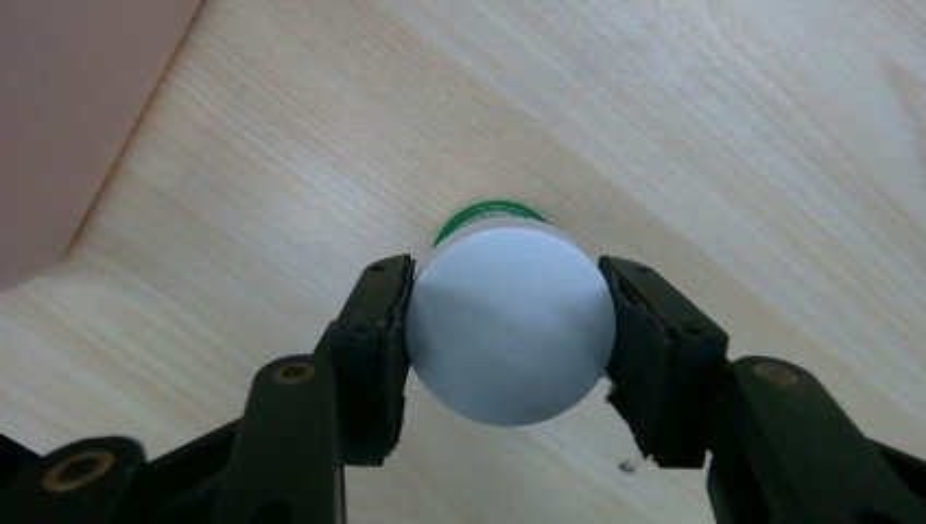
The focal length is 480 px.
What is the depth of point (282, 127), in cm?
13.6
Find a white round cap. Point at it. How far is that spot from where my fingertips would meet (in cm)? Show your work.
Where the fingertips would meet: pixel (499, 289), depth ~ 11.2 cm
White round cap: pixel (512, 322), depth ~ 8.4 cm
Forward = object depth - fingertip depth = 8.4 - 11.2 = -2.8 cm
Right of the fingertips ~ 0.0 cm
Down from the fingertips ~ 0.4 cm
Straight-line distance = sqrt(forward**2 + right**2 + down**2) = sqrt((-2.8)**2 + 0.0**2 + 0.4**2) = 2.8 cm
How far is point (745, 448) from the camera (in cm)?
5.9
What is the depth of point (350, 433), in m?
0.074
